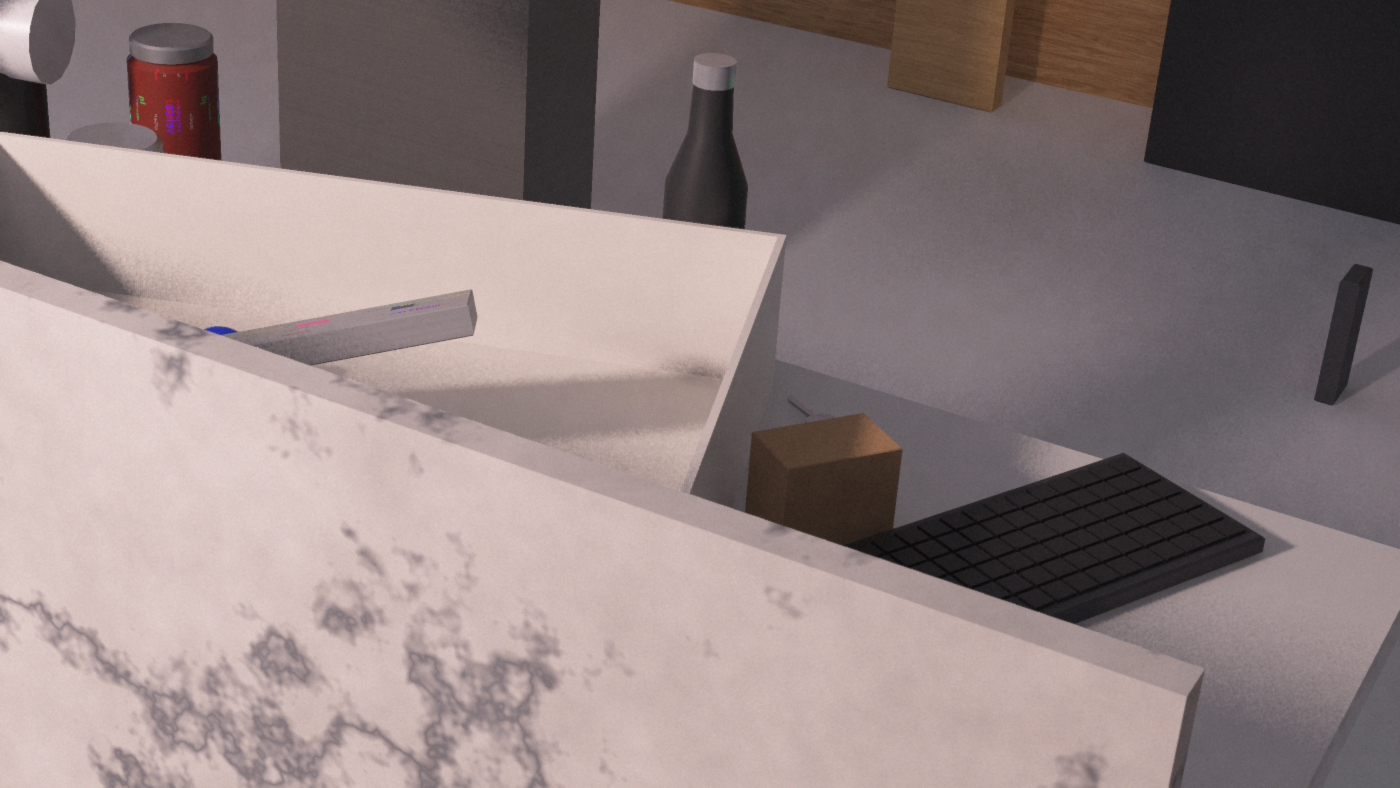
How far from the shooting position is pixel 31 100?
1.722 m

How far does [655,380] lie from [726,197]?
0.145 metres

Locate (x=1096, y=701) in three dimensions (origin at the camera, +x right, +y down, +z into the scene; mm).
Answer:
(137, 106, 761)

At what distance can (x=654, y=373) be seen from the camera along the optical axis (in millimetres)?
1606

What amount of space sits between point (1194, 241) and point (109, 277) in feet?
9.763

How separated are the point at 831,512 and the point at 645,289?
0.906ft

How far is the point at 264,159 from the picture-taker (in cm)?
433.7

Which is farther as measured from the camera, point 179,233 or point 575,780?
point 179,233

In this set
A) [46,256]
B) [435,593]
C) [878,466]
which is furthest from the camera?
[46,256]

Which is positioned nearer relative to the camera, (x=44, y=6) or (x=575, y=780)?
(x=575, y=780)

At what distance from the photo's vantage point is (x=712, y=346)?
159.6 cm

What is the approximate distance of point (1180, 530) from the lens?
142.6 cm

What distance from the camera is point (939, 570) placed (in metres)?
1.363

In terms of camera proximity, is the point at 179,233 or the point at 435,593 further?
the point at 179,233

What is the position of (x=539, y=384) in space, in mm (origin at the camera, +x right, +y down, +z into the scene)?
(-115, -7, 1579)

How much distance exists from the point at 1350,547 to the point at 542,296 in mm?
590

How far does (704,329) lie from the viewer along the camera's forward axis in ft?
5.219

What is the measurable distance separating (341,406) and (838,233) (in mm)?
3348

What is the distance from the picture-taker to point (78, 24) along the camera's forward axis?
16.328 feet

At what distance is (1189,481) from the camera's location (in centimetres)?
341.7

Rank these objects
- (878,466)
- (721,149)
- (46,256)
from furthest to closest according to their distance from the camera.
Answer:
(46,256), (721,149), (878,466)

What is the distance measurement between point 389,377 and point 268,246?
14.6 centimetres

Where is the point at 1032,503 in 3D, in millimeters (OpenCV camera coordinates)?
(218, 72, 1446)
